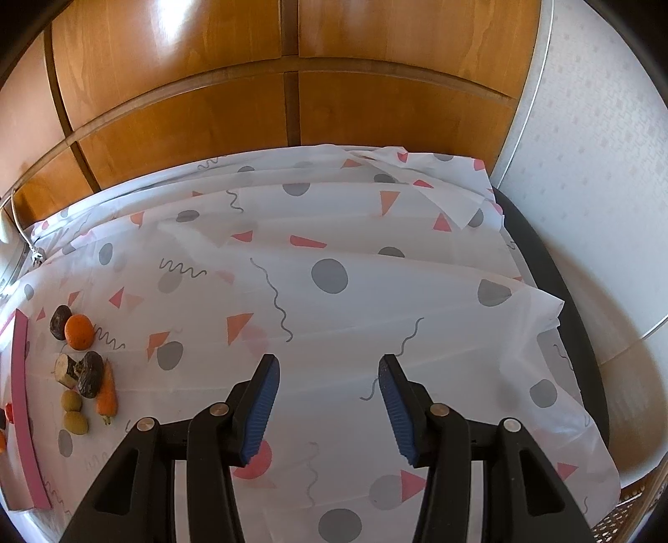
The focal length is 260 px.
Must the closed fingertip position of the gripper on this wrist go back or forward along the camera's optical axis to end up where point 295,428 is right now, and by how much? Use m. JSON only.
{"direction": "forward", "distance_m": 0.037}

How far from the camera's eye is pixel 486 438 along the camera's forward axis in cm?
6.2

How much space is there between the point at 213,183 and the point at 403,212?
25.3 cm

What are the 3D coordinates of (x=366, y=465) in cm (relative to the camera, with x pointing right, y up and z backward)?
(2.7, -12.4, -15.2)

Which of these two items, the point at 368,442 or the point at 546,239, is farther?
the point at 546,239

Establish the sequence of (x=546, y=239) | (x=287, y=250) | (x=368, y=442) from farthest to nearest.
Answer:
(x=546, y=239) > (x=287, y=250) > (x=368, y=442)

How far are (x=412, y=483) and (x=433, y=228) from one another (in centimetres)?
25.5

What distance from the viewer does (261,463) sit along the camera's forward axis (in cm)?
15.0

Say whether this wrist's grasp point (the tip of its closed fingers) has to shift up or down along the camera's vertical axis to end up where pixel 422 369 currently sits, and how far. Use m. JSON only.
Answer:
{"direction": "down", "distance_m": 0.027}

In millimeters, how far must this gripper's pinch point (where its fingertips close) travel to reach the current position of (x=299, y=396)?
69

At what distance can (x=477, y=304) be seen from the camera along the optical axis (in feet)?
0.584

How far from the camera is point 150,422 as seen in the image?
6.2 centimetres

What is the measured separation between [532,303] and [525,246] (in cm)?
18.5

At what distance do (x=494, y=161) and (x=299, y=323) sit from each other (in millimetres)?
483

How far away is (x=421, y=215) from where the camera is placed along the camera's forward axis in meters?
0.274

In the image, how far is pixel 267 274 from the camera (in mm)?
226

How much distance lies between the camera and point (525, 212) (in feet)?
1.129

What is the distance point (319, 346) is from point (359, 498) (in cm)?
12.4

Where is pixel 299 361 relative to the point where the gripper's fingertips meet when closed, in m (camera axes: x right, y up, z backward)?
(-0.024, -0.018, -0.066)

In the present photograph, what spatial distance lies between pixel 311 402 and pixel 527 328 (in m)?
0.184

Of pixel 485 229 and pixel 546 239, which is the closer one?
pixel 485 229

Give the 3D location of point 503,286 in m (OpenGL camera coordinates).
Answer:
(0.138, 0.004, -0.169)

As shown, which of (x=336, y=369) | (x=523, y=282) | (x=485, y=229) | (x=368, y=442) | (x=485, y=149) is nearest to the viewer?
(x=368, y=442)

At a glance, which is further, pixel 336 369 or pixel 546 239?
pixel 546 239

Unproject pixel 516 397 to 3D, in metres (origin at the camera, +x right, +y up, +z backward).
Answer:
(0.170, -0.096, -0.172)

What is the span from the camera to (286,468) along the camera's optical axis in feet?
0.489

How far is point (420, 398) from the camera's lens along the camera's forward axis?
82 millimetres
